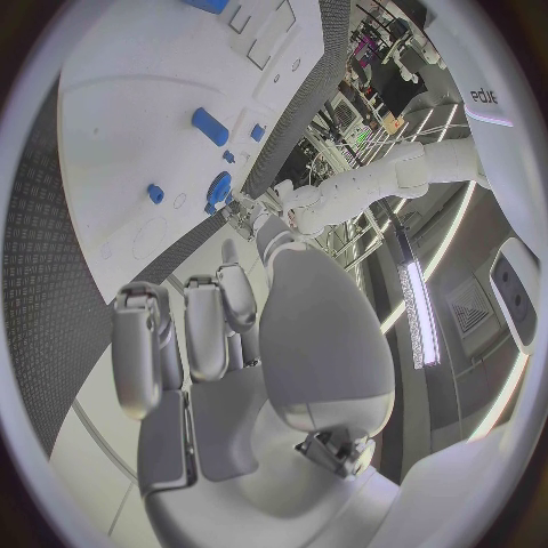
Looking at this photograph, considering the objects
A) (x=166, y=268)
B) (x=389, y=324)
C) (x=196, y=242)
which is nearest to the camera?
(x=166, y=268)

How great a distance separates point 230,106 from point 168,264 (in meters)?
0.28

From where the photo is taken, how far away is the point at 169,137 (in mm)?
110

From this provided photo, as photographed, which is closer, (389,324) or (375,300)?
(389,324)

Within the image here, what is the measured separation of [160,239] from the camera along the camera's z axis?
0.22 metres

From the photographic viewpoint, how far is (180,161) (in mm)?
152

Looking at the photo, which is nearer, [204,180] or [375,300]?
[204,180]

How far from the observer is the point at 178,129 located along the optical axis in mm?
112

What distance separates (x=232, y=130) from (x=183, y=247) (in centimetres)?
23.5

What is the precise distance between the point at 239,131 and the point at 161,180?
0.472 ft

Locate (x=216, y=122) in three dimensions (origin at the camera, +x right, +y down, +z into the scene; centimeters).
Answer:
(-5.0, -11.6, 11.5)

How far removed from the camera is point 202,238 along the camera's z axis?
16.55 inches

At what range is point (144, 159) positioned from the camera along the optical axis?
0.10 meters

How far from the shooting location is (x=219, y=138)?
0.12 meters

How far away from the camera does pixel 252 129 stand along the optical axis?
23.6cm

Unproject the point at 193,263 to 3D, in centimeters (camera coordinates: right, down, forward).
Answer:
(-54.5, -6.6, 104.6)

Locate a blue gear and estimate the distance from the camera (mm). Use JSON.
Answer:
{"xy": [219, 186], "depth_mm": 273}

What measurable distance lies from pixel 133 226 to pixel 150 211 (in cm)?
2.7
